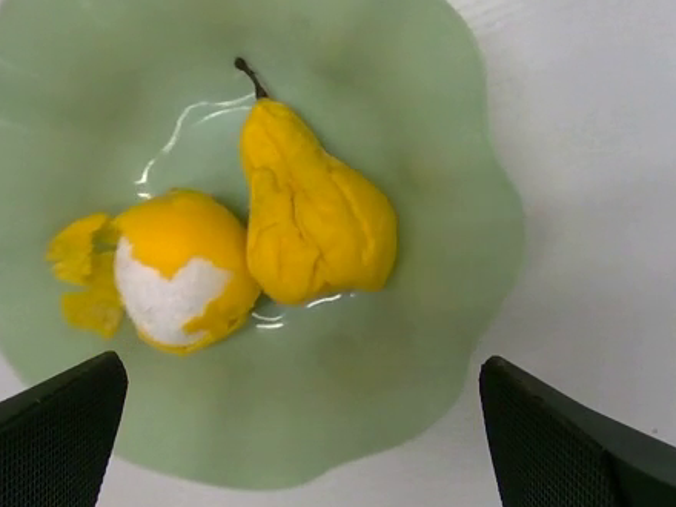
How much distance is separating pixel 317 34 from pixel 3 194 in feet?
0.477

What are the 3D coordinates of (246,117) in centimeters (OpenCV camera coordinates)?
(-4.0, -5.8, 26.4)

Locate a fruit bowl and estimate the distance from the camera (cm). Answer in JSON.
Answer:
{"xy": [65, 76], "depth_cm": 24.4}

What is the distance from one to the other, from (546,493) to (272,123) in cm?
19.0

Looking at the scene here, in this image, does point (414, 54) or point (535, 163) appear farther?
point (535, 163)

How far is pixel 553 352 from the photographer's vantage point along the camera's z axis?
0.934ft

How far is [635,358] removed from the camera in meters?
0.280

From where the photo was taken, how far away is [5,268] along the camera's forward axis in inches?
10.04

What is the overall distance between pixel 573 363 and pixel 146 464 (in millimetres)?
203

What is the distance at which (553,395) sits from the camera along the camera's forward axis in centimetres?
11.5

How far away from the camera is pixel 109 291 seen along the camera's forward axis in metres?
0.271

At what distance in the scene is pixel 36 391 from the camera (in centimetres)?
11.5

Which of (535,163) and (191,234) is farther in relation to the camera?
(535,163)

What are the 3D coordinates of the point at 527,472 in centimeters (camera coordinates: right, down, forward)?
(3.6, 4.2, 11.3)

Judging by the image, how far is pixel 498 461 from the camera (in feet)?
0.433

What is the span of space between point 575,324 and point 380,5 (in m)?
0.167

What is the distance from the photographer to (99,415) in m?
0.131

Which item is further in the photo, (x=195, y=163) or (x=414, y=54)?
(x=195, y=163)
